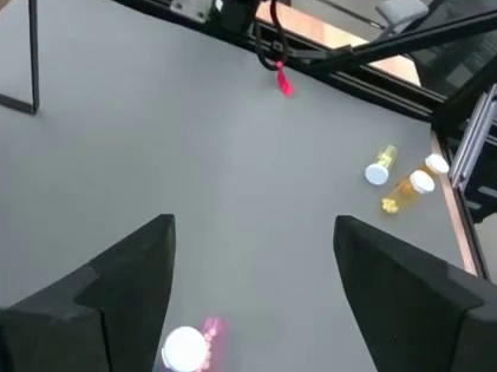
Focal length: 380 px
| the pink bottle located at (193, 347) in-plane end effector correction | 28mm to the left, 131mm down |
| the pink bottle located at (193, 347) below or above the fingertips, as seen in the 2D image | below |
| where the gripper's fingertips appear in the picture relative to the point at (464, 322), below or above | above |
